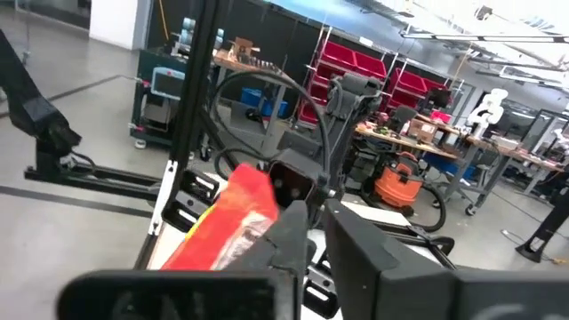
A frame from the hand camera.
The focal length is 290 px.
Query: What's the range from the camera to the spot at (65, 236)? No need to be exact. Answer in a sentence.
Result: The camera is separated from the spot at (65, 236) by 148 centimetres.
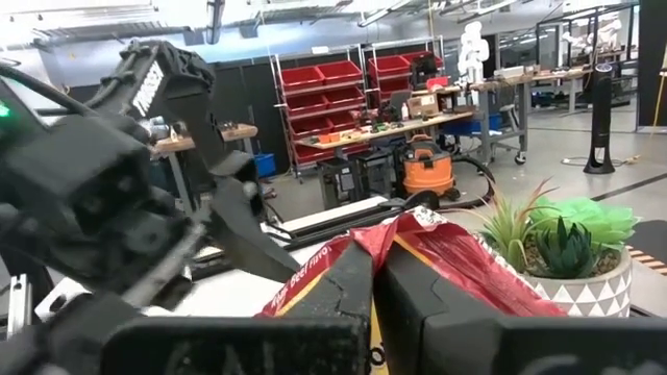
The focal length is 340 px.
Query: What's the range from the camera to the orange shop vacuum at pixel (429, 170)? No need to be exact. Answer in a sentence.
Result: The camera is separated from the orange shop vacuum at pixel (429, 170) by 306 centimetres.
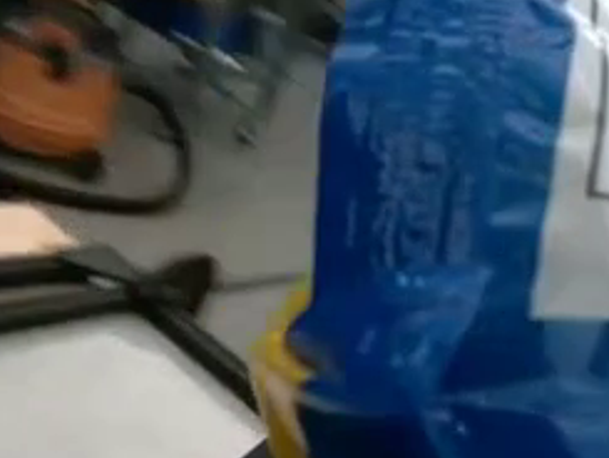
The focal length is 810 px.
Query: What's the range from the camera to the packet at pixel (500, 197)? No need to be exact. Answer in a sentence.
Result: The camera is separated from the packet at pixel (500, 197) by 6 centimetres.
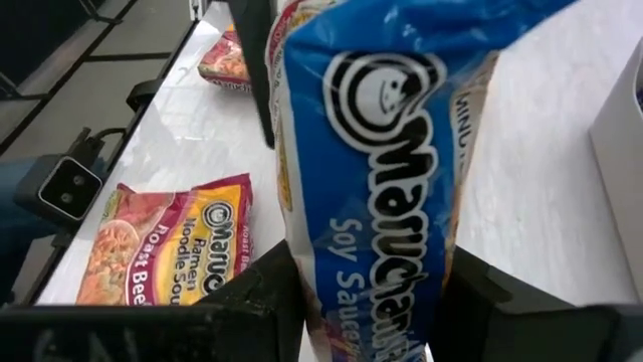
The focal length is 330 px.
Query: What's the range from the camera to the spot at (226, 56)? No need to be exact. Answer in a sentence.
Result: The camera is separated from the spot at (226, 56) by 33 centimetres.
